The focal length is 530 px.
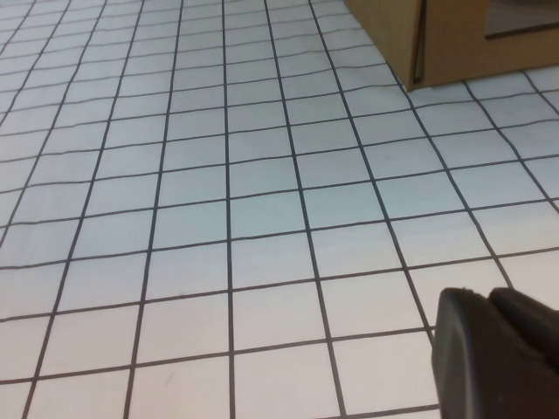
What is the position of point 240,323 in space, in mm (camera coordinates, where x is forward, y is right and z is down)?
(271, -17, 55)

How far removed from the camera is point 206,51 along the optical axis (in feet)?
1.699

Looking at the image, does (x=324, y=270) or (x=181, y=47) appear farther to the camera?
(x=181, y=47)

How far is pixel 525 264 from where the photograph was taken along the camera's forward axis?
0.927ft

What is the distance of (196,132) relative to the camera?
410 mm

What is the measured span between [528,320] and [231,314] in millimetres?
193

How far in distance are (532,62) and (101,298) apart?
36.3 cm

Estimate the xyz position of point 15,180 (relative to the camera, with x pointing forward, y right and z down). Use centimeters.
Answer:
(38.4, -18.6, -2.6)

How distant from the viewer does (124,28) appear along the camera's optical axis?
0.578 m

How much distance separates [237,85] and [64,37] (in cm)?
24.2

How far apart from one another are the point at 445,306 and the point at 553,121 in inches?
12.61

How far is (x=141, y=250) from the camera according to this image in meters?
0.317

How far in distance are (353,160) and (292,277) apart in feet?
0.370

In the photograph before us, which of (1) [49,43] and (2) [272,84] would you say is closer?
(2) [272,84]

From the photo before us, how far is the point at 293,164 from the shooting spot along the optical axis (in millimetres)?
367

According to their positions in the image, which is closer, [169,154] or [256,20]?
[169,154]

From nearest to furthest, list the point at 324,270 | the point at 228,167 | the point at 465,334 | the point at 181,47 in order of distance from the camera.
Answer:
the point at 465,334 → the point at 324,270 → the point at 228,167 → the point at 181,47

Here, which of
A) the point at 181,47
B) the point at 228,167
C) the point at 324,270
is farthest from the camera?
the point at 181,47

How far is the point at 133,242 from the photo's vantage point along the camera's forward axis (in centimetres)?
32.4

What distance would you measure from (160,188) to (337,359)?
0.580 feet

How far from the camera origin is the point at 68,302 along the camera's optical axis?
293 millimetres

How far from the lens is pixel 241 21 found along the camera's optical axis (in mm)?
564

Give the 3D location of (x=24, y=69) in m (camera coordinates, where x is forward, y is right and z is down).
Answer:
(0.525, -0.246, -0.145)
